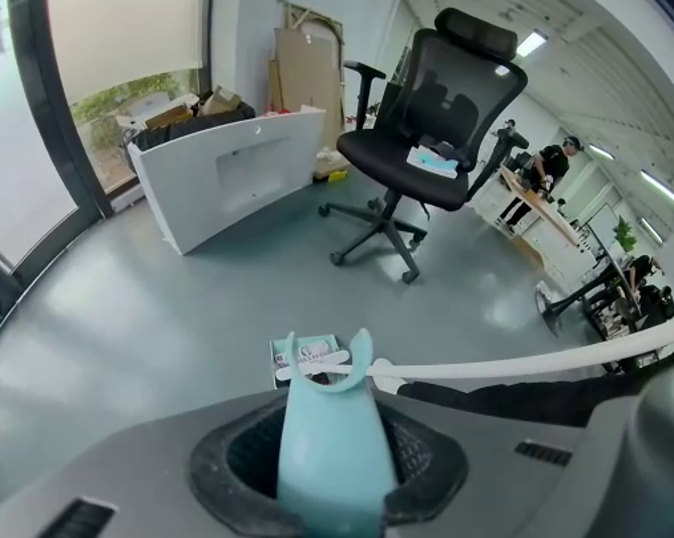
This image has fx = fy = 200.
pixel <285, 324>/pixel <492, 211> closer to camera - Pixel <285, 324>.
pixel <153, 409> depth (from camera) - 0.43m.
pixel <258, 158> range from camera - 0.97m.
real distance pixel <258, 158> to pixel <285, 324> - 0.87m.
